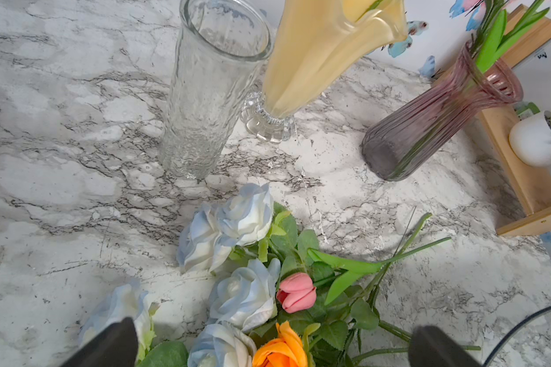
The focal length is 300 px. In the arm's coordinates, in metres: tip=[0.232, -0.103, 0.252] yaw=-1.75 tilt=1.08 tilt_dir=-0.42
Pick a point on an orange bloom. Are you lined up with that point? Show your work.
Orange bloom: pixel (281, 364)
Where the gripper would land if it went straight down: (178, 356)
Error right in the picture ~ 0.079 m
Error up in the picture ~ -0.005 m
Picture right, in the arm's axes = (cos(yaw), sin(yaw)) = (cos(-1.75), sin(-1.75)) = (-0.178, -0.984)
Picture up, in the arm's axes = (-sin(yaw), cos(yaw)) = (0.984, -0.178)
Move = error right * picture right + error up * picture up = 0.079 * (-0.178, -0.984) + (-0.005) * (0.984, -0.178) = (-0.019, -0.077) m
Goal = tip + move = (0.232, -0.103) + (-0.019, -0.077) = (0.213, -0.180) m
Length of the move = sqrt((-0.019)**2 + (-0.077)**2) = 0.079 m
Lined up (within 0.02 m)? 0.079 >= 0.02, so no
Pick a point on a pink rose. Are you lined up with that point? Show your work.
Pink rose: pixel (295, 294)
Where the gripper would land if it went straight down: (178, 356)
Error right in the picture ~ 0.103 m
Error up in the picture ~ 0.050 m
Picture right, in the arm's axes = (cos(yaw), sin(yaw)) = (cos(-1.75), sin(-1.75)) = (-0.178, -0.984)
Picture up, in the arm's axes = (-sin(yaw), cos(yaw)) = (0.984, -0.178)
Move = error right * picture right + error up * picture up = 0.103 * (-0.178, -0.984) + 0.050 * (0.984, -0.178) = (0.031, -0.110) m
Goal = tip + move = (0.232, -0.103) + (0.031, -0.110) = (0.263, -0.213) m
Length of the move = sqrt(0.031**2 + (-0.110)**2) = 0.114 m
Lined up (within 0.02 m)? 0.114 >= 0.02, so no
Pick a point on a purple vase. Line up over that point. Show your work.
Purple vase: pixel (398, 144)
Where the gripper would land if it went straight down: (178, 356)
Error right in the picture ~ 0.281 m
Error up in the picture ~ 0.263 m
Picture right, in the arm's axes = (cos(yaw), sin(yaw)) = (cos(-1.75), sin(-1.75)) = (-0.178, -0.984)
Picture up, in the arm's axes = (-sin(yaw), cos(yaw)) = (0.984, -0.178)
Move = error right * picture right + error up * picture up = 0.281 * (-0.178, -0.984) + 0.263 * (0.984, -0.178) = (0.209, -0.323) m
Goal = tip + move = (0.232, -0.103) + (0.209, -0.323) = (0.441, -0.426) m
Length of the move = sqrt(0.209**2 + (-0.323)**2) = 0.385 m
Lined up to begin with (within 0.02 m)? 0.385 >= 0.02, so no
